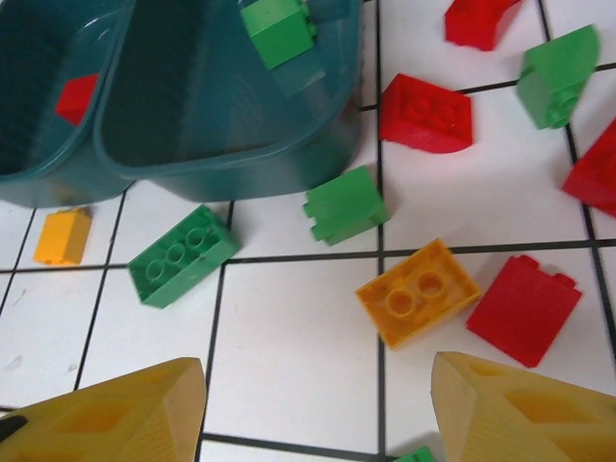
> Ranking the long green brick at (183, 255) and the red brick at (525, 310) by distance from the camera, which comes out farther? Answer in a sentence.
The long green brick is more distant.
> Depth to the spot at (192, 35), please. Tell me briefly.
Close to 0.315 m.
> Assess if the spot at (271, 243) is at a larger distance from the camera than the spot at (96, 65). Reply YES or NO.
NO
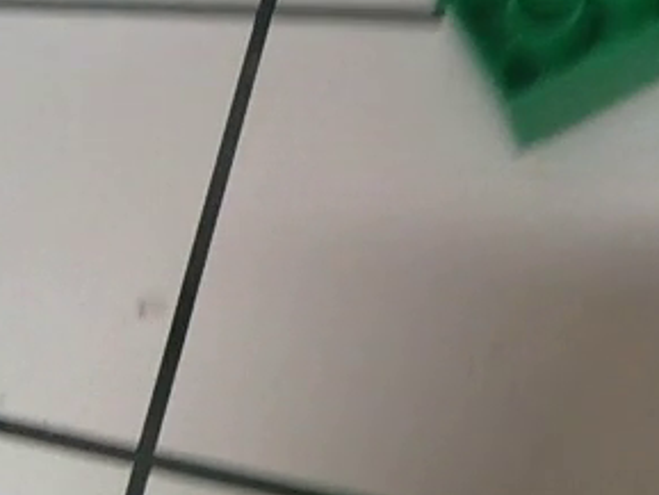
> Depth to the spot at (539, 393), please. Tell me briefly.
Close to 0.156 m.
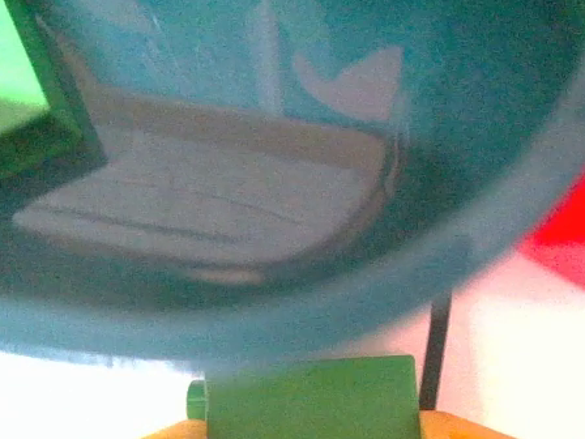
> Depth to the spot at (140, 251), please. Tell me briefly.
Close to 0.112 m.
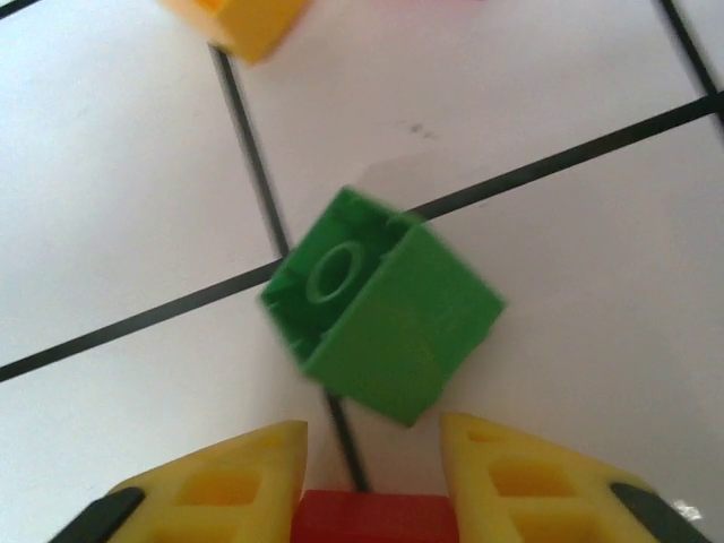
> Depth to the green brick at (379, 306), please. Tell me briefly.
Close to 0.077 m.
